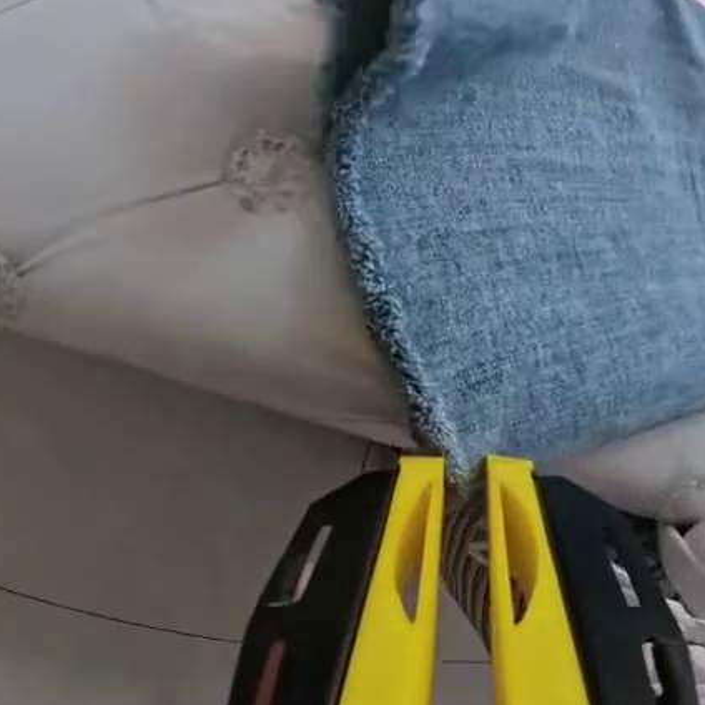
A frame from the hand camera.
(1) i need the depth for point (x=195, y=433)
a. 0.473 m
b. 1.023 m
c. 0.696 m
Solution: b
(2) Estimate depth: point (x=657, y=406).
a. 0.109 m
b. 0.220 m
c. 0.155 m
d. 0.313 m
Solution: b
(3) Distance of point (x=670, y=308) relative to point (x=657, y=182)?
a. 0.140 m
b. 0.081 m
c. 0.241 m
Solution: b
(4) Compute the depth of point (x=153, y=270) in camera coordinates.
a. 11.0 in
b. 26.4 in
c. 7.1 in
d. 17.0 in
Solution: c
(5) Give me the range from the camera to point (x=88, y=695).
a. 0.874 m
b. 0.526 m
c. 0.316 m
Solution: a
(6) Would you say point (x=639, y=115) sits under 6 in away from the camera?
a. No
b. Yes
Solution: a
